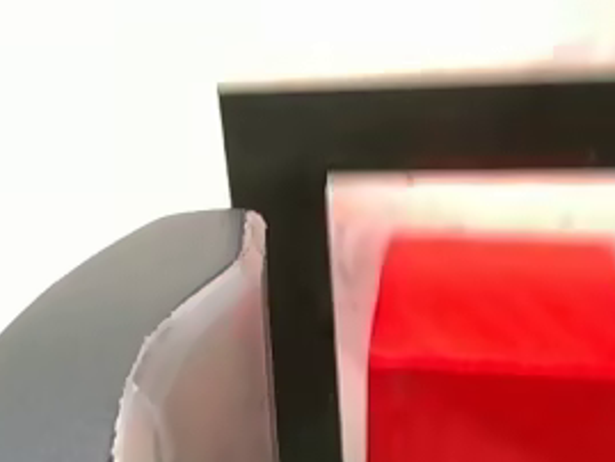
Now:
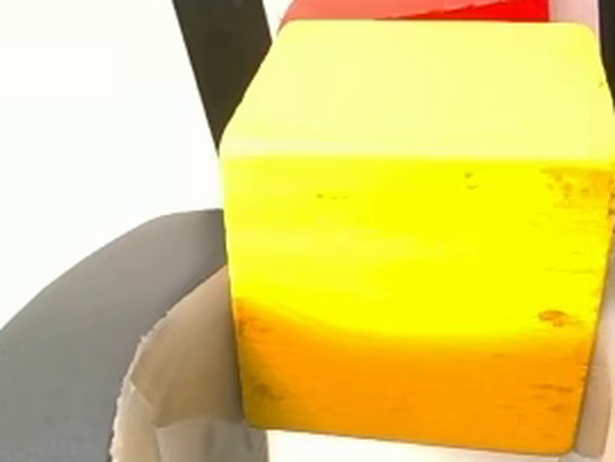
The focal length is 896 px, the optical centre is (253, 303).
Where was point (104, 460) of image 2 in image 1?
on the gripper
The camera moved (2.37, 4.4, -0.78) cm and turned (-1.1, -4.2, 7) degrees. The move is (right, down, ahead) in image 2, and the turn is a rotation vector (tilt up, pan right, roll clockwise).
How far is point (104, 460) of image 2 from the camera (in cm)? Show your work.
In image 1: it moves with the camera, so can't triangulate
Estimated depth ~ 7.8 cm
